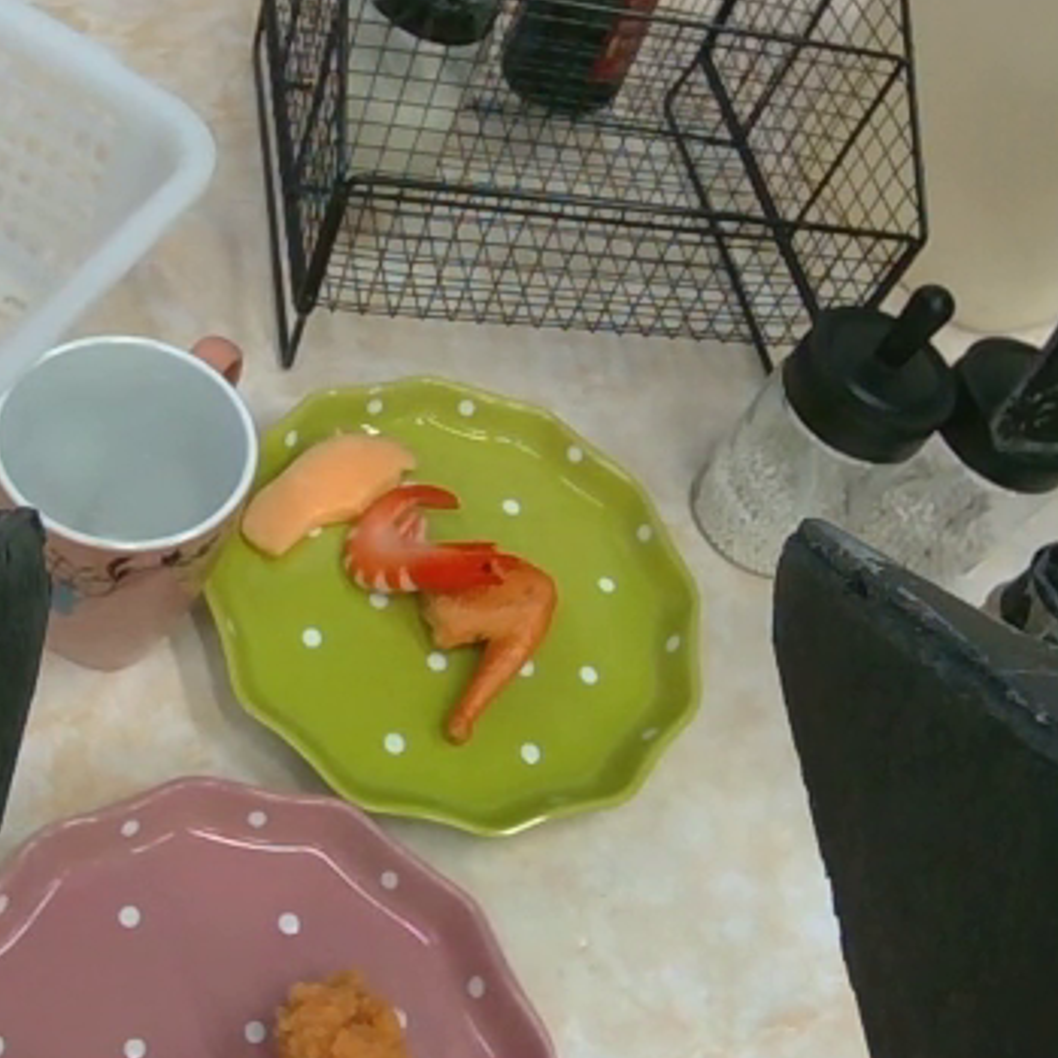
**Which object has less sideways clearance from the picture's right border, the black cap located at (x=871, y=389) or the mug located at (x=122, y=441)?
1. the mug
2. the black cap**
2

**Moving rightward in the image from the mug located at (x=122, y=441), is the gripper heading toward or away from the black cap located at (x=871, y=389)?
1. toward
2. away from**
1

